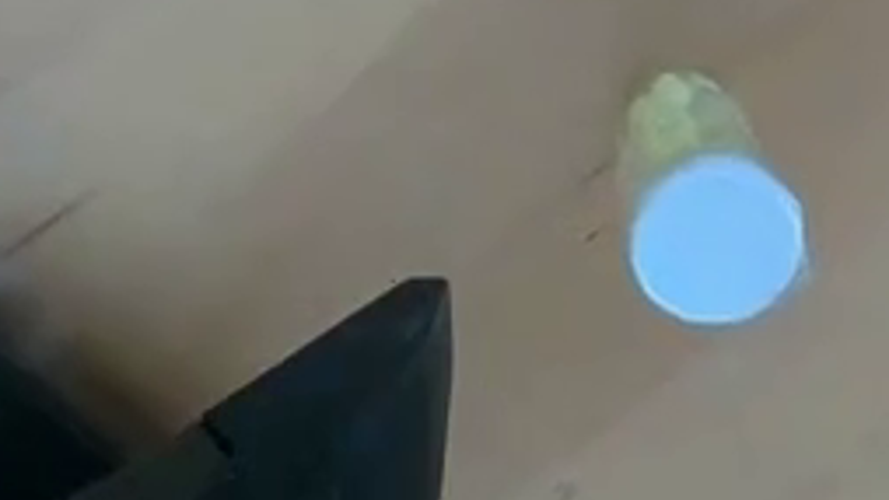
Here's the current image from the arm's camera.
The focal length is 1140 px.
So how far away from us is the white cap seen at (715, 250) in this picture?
0.178 m
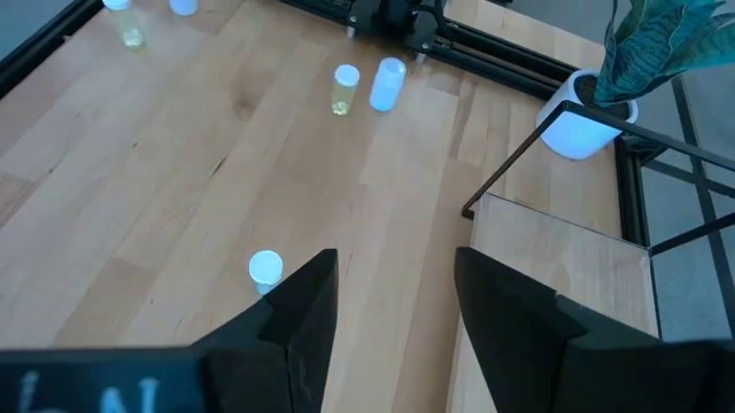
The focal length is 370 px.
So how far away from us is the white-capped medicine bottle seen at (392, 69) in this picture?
0.430 m
